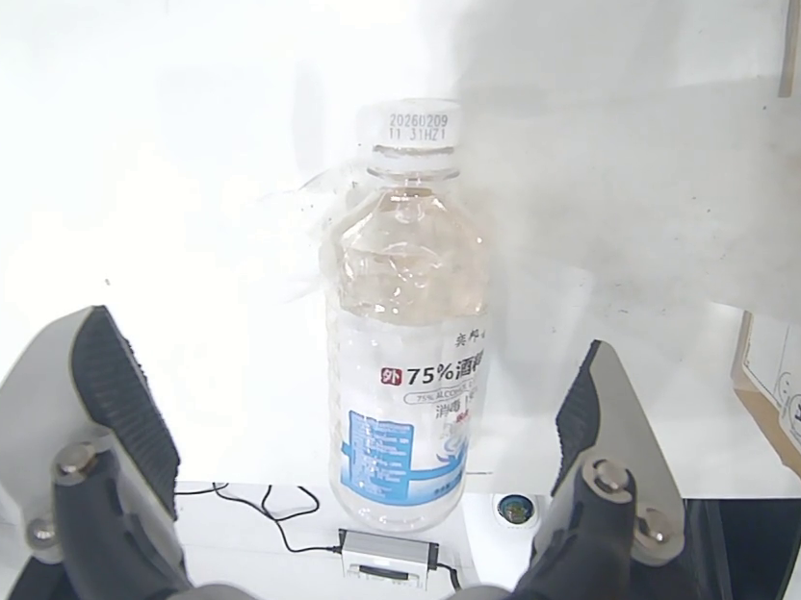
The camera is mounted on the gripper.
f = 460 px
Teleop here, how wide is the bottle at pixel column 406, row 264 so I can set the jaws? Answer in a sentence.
It measures about 58 millimetres.
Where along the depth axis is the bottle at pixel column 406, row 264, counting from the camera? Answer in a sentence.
That's 156 millimetres.
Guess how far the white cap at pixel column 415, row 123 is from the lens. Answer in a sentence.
I'd estimate 140 millimetres.
